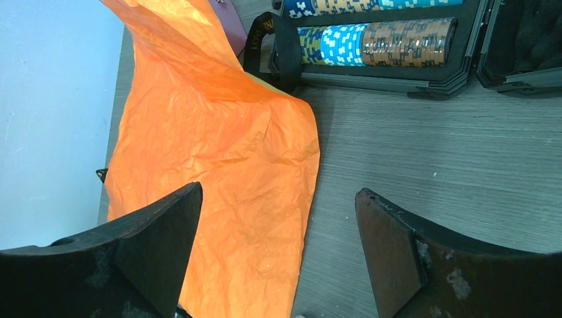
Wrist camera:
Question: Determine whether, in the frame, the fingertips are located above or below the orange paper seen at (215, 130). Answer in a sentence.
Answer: The fingertips appear below the orange paper seen at (215, 130) in the frame.

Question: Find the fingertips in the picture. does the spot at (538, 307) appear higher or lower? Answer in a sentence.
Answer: In the picture, the spot at (538, 307) appears lower than the fingertips.

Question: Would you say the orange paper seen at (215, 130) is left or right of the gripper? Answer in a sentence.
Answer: Pretty sure it's left.

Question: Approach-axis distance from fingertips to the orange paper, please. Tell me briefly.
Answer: About 248 mm along the axis.

